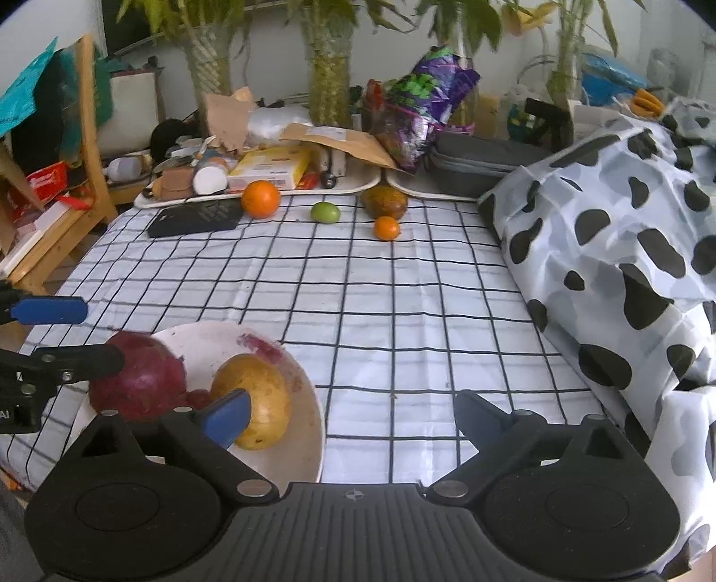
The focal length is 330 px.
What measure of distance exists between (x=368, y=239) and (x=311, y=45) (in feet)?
1.21

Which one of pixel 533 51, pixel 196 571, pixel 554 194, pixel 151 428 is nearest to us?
pixel 196 571

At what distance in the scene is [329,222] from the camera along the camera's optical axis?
1.331 feet

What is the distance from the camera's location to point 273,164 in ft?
1.56

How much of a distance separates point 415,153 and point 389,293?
25.9cm

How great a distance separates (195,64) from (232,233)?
1.255 feet

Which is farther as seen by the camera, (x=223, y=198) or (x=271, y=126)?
(x=271, y=126)

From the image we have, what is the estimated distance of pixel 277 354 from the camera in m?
0.24

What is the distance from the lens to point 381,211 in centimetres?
39.6

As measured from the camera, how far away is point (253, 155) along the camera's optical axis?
501 mm

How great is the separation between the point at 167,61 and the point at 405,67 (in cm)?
82.4

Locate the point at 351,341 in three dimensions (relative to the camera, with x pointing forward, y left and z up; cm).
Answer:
(28.1, 0.3, -2.5)

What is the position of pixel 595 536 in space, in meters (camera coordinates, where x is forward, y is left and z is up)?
(0.035, -0.040, -0.037)

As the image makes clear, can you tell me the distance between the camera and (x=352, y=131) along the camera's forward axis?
1.593 feet

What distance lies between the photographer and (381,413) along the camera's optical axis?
234mm

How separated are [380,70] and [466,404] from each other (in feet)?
3.47

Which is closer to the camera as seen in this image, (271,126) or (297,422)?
(297,422)

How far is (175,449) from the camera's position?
67 millimetres

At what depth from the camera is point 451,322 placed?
293 mm

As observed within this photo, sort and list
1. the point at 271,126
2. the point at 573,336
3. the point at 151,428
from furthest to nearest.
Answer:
the point at 271,126 → the point at 573,336 → the point at 151,428

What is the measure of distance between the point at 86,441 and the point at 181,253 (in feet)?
1.24

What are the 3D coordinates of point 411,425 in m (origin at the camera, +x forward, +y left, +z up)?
(0.226, -0.040, -0.080)

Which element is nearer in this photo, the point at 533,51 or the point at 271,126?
the point at 271,126
